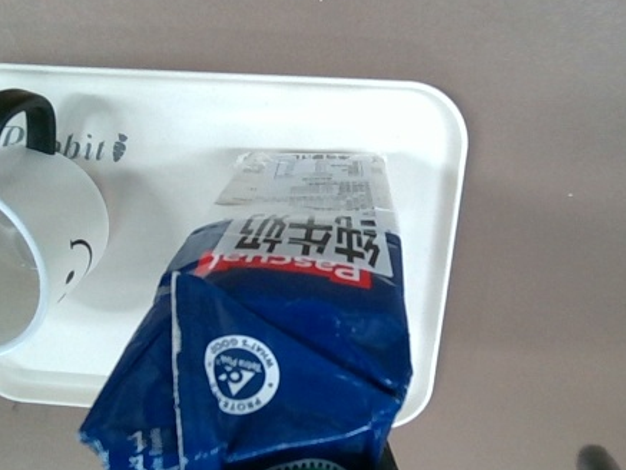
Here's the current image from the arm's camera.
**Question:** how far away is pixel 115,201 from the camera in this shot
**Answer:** The z-distance from the camera to pixel 115,201 is 32.7 cm.

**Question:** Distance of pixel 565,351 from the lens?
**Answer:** Measured from the camera, pixel 565,351 is 34.9 cm away.

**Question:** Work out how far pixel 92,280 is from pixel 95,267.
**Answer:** Pixel 95,267 lies at a distance from pixel 92,280 of about 2.6 cm.

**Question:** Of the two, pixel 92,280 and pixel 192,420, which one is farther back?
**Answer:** From the camera's viewpoint, the farther of pixel 92,280 and pixel 192,420 is pixel 92,280.

